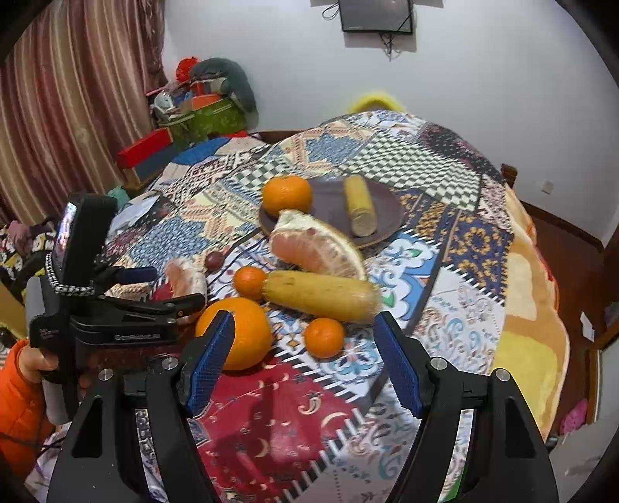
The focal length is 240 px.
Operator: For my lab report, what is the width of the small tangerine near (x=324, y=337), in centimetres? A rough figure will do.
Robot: About 3 centimetres.
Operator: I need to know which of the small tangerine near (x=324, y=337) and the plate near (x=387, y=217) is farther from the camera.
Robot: Looks like the plate.
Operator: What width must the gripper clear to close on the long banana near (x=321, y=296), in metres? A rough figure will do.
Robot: I'd estimate 0.03 metres.
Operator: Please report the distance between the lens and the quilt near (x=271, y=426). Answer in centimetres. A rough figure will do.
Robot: I'd estimate 14 centimetres.
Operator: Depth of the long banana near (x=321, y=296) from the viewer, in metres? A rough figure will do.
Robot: I'd say 0.18 metres.
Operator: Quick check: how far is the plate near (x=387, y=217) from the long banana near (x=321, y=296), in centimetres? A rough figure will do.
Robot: Estimated: 16 centimetres.
